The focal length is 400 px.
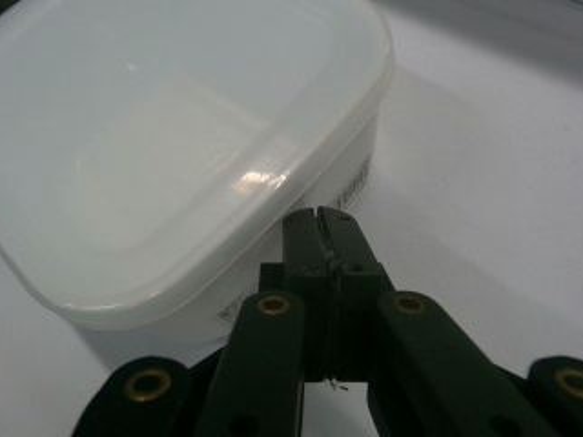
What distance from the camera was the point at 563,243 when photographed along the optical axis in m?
0.138

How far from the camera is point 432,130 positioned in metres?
0.165

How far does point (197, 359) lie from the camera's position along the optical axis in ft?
0.421

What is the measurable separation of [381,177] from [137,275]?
106 millimetres

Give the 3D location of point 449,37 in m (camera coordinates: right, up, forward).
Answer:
(0.073, 0.085, 0.185)

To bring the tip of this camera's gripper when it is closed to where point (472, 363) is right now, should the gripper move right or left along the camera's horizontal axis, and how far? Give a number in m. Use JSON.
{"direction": "right", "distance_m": 0.020}

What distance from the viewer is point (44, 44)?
4.80 inches

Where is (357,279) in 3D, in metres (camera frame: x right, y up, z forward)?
(0.012, -0.011, 0.075)

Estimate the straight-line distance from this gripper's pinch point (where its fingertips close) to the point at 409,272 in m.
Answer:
0.048

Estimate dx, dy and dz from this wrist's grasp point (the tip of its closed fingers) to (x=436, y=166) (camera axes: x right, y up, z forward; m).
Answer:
(0.051, 0.027, 0.045)

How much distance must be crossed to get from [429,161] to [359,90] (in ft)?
0.245

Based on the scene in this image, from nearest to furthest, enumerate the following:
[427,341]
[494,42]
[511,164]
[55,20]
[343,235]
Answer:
[427,341] → [343,235] → [55,20] → [511,164] → [494,42]

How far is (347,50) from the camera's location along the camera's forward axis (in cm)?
10.1

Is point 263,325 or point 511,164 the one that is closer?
point 263,325

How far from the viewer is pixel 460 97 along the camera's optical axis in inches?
6.69

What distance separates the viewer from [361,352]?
0.076 meters

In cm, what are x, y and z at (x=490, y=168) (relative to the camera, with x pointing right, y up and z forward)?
(7.7, 1.9, 15.4)

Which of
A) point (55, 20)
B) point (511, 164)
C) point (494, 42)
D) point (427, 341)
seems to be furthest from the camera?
point (494, 42)

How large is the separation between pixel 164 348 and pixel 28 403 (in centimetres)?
5.6

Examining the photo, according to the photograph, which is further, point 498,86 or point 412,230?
point 498,86

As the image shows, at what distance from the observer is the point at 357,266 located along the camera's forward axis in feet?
0.257

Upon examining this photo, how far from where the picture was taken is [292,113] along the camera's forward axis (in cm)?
9.6

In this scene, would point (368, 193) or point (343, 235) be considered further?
point (368, 193)

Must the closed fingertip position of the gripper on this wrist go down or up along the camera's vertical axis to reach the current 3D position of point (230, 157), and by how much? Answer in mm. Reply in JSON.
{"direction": "up", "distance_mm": 21}

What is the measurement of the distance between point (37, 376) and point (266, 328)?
0.423 feet

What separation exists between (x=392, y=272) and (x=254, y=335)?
9.1 cm

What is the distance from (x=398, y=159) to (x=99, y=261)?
119 millimetres
